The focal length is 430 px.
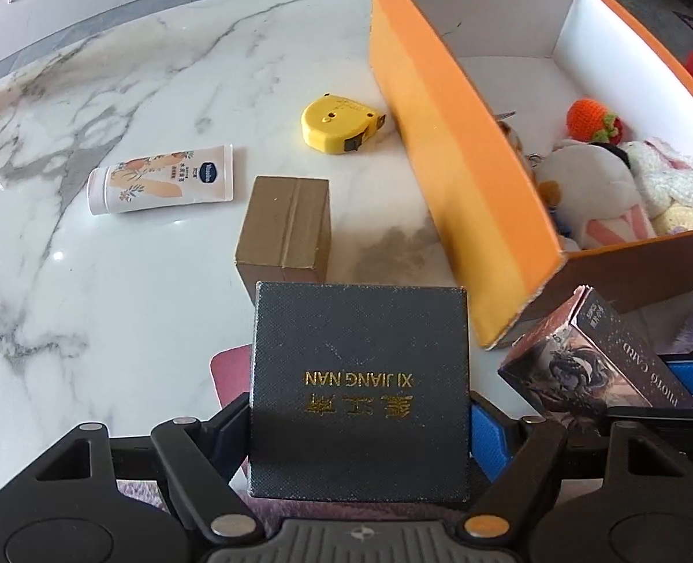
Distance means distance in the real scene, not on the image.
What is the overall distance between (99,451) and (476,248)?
204 mm

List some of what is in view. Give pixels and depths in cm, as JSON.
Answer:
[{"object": "cream tube", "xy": [164, 181], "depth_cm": 29.0}, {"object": "yellow tape measure", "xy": [341, 123], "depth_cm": 31.3}, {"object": "open orange box", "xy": [453, 155], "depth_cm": 23.0}, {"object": "gold-brown box", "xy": [286, 230], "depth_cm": 22.2}]

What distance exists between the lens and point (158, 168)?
0.966 feet

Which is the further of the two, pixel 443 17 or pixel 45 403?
pixel 443 17

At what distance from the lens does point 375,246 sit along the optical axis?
28.7cm

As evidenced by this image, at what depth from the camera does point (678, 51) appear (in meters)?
1.25

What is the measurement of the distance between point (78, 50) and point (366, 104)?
413mm

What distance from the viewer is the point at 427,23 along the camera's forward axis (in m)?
0.22

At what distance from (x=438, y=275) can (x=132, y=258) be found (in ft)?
0.70

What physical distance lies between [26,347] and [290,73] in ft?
1.08

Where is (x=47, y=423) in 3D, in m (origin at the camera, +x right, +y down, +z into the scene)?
(-0.204, 0.093, 0.228)

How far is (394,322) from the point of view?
13.7 centimetres

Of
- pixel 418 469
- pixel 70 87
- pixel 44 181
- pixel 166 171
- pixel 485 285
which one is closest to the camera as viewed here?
pixel 418 469

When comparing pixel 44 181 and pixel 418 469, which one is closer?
pixel 418 469

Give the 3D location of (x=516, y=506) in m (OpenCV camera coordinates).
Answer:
(0.029, 0.038, 0.062)

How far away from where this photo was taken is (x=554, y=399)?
0.15 m

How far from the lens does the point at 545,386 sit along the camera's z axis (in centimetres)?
15.3

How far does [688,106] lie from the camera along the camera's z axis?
0.23 metres
